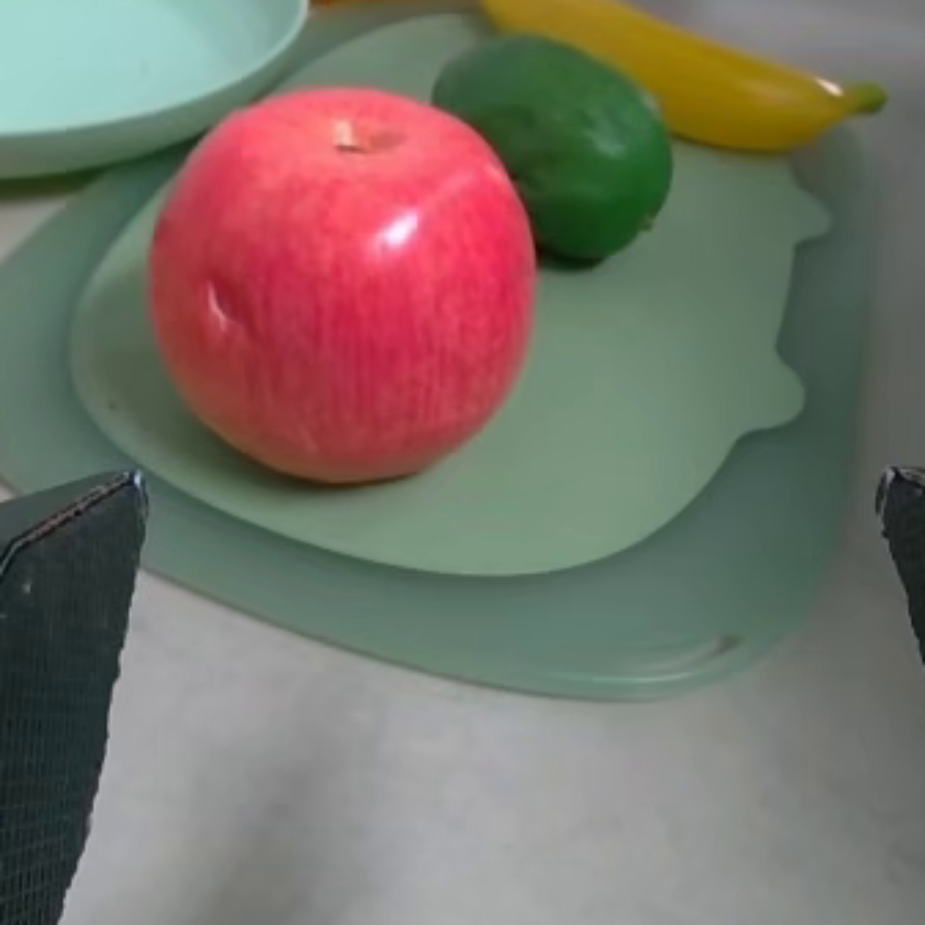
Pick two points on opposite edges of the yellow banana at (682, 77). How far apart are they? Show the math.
Real size ≈ 13.0 cm
Opposite edges: (485, 7), (826, 128)
Apparent size = √((826 − 485)² + (128 − 7)²) = 362 px
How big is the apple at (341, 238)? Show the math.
Real size ≈ 7.7 cm
Opposite edges: (341, 89), (341, 481)
Apparent size = 481 − 89 = 392 px
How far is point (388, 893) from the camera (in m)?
0.167
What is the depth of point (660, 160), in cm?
27.9
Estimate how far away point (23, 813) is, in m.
0.073
